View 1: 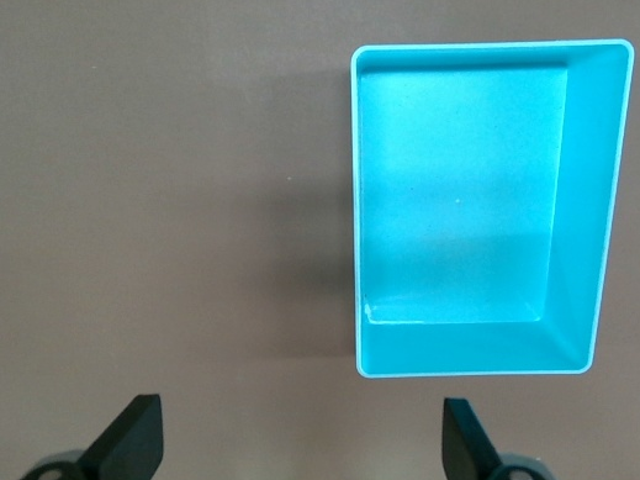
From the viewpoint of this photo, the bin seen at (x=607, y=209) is 43.3 centimetres away.
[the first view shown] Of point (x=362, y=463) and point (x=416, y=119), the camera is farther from point (x=362, y=463).
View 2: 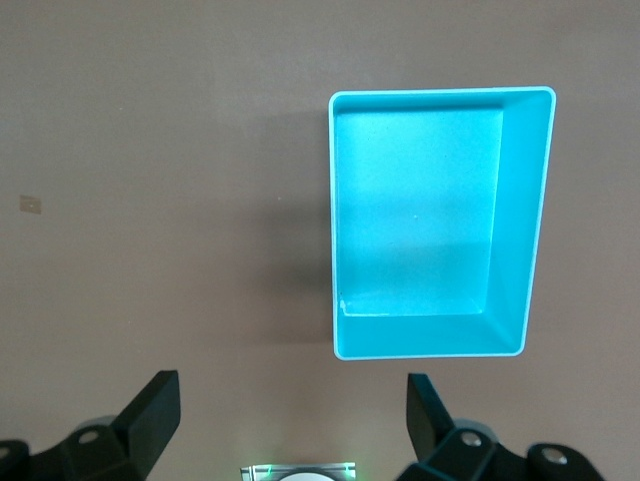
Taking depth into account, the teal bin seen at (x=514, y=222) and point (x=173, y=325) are 50.4 centimetres apart.
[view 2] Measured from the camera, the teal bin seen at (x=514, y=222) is 48.8 centimetres away.
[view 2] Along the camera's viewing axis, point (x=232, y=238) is 55.2 centimetres out.
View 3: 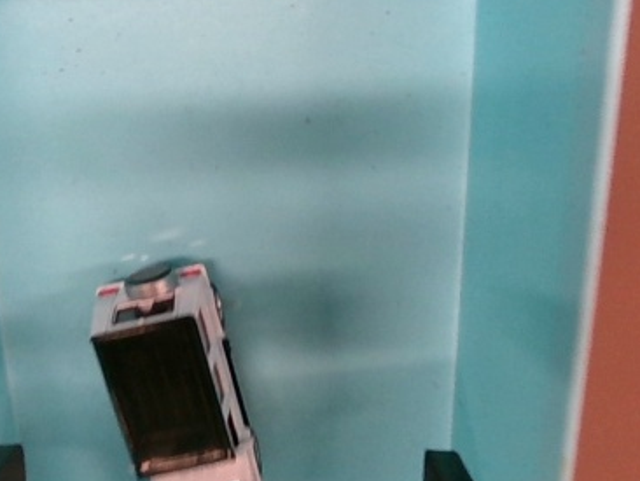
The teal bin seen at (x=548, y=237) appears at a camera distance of 24.7 centimetres.
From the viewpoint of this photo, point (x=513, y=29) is 26.2 centimetres away.
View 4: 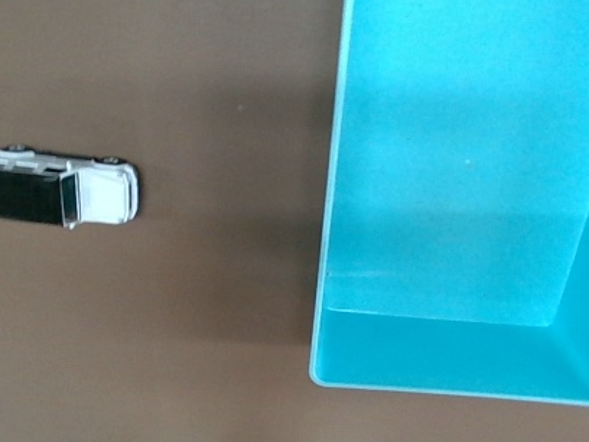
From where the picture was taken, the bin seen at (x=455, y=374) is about 45.0 centimetres away.
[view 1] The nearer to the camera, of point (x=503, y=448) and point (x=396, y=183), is point (x=396, y=183).
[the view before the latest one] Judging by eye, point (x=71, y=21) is 27.1 centimetres from the camera.
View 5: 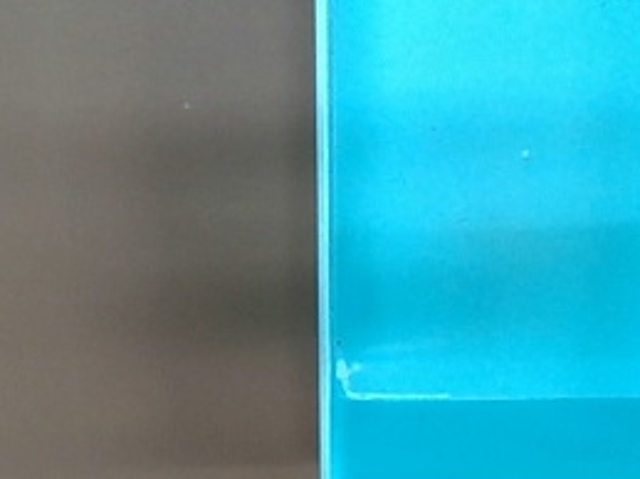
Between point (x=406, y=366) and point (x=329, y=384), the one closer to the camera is point (x=329, y=384).
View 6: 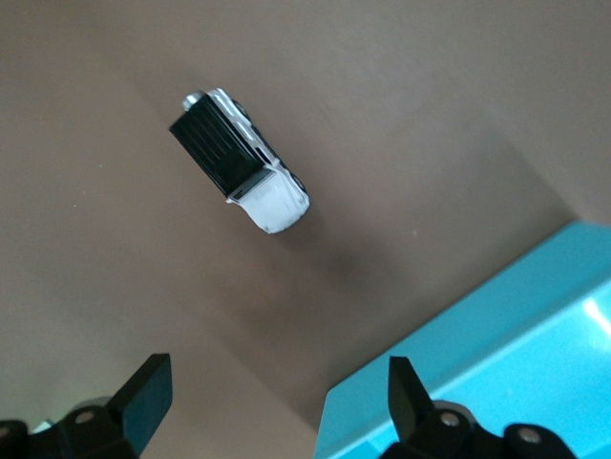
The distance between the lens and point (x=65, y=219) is 36.6 centimetres.
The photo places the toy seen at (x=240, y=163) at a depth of 29.3 centimetres.
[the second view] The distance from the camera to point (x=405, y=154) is 52.1 centimetres.
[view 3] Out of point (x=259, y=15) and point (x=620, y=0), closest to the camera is point (x=620, y=0).
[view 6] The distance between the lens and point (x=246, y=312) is 37.4 centimetres.
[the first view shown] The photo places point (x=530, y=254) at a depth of 54.6 centimetres.
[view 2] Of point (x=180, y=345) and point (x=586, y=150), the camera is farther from point (x=180, y=345).
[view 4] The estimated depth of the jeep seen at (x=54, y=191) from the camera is 43.8 centimetres.
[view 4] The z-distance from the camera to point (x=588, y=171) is 46.7 centimetres.
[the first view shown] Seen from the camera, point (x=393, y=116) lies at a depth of 51.2 centimetres.
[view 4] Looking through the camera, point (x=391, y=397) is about 55.5 centimetres away.
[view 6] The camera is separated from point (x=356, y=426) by 29.8 centimetres.
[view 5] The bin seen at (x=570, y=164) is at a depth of 54.5 centimetres.
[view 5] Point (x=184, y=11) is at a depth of 51.5 centimetres.
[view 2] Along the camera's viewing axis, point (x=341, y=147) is 51.9 centimetres out.
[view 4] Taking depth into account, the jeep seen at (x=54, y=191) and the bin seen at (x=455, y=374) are 35.3 centimetres apart.
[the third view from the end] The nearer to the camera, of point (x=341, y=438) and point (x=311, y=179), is point (x=311, y=179).
